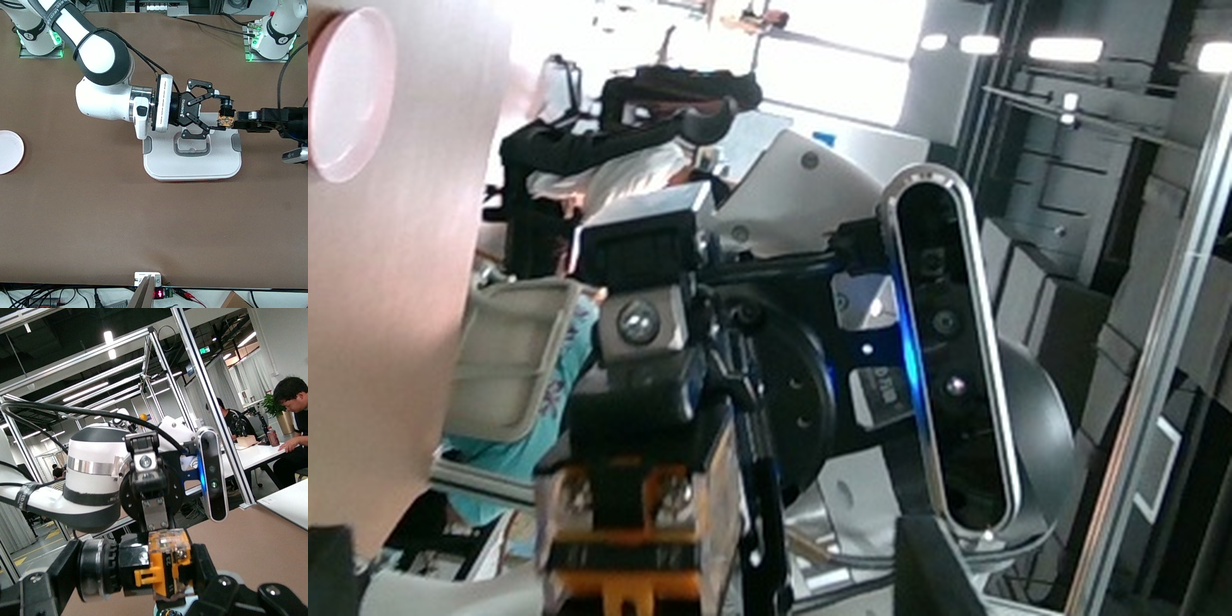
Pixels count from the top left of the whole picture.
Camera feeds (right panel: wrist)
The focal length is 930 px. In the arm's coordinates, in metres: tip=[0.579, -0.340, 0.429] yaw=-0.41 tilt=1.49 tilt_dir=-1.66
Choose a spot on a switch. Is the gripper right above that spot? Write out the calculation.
Switch: pixel (629, 550)
Spot straight below the gripper: (630, 539)
Offset right in the image: about 0.003 m
Offset up in the image: about 0.032 m
Image right, in the arm's axes = (cos(yaw), sin(yaw)) = (cos(-0.41), sin(-0.41)) = (0.917, -0.399)
Image up, in the arm's axes = (-sin(yaw), cos(yaw)) = (0.399, 0.917)
Move = offset right * image right + offset up * image up = 0.003 * (0.917, -0.399) + 0.032 * (0.399, 0.917) = (0.016, 0.028) m
New position = tip + move = (0.579, -0.340) + (0.016, 0.028) = (0.595, -0.312) m
Distance to move = sqrt(0.016^2 + 0.028^2) = 0.032 m
Lined up (within 0.02 m)? 0.032 >= 0.02, so no
